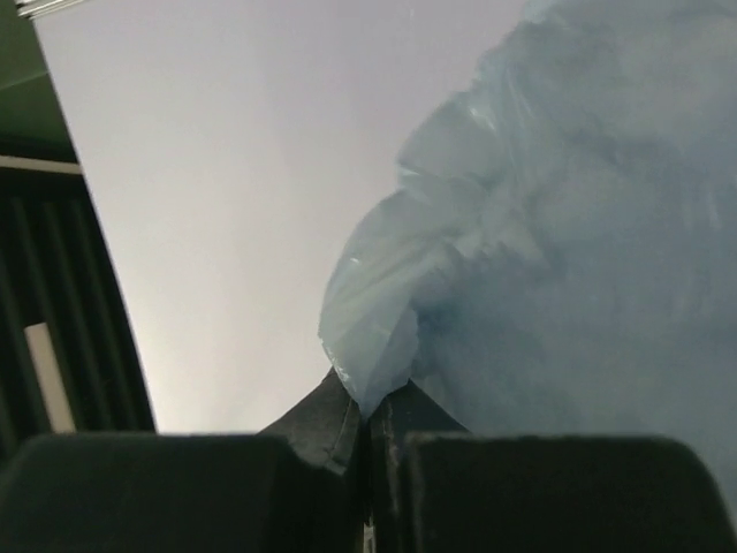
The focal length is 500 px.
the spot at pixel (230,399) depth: 36.9 inches
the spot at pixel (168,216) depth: 35.8 inches
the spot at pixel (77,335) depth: 101.2 inches
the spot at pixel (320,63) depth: 31.6 inches
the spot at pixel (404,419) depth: 3.2 inches
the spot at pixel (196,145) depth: 34.4 inches
